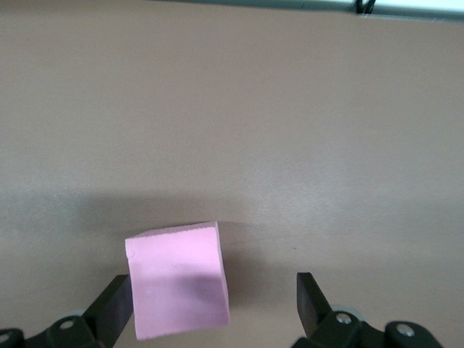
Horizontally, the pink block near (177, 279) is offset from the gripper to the left.
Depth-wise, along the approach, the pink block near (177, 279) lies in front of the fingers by 1.2 centimeters.
